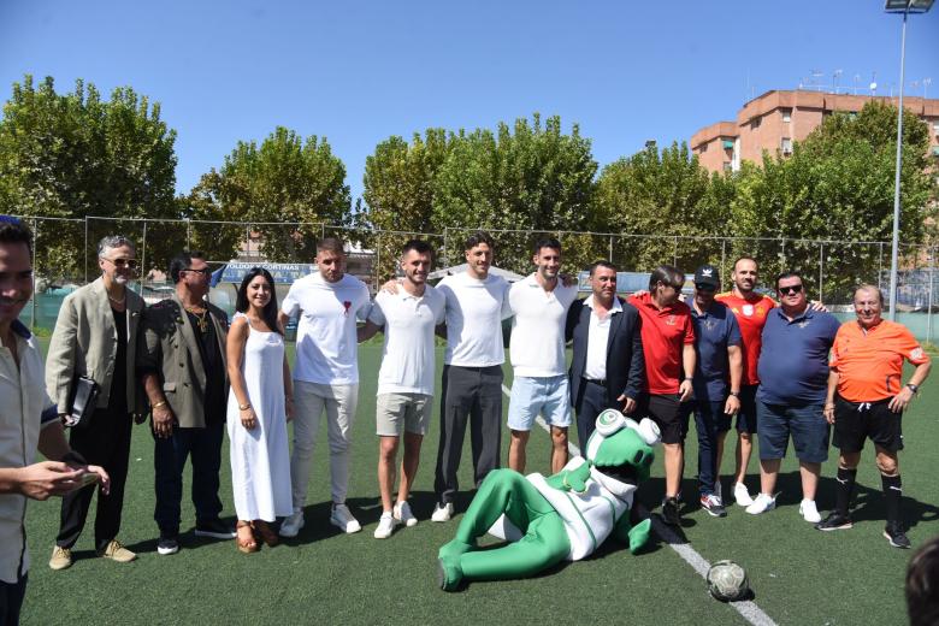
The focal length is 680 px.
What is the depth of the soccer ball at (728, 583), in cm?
375.4
